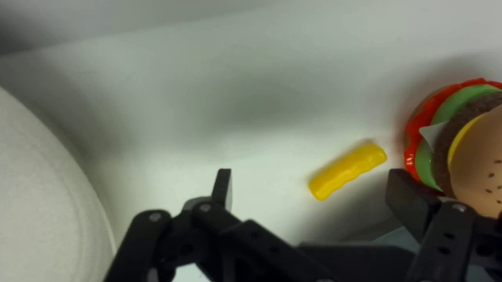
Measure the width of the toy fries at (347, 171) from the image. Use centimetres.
1.5 cm
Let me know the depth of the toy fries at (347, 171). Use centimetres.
18.9 cm
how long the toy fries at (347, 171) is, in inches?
2.1 in
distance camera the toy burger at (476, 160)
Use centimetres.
14.0 cm
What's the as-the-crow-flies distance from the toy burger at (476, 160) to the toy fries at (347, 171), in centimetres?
6.8 cm
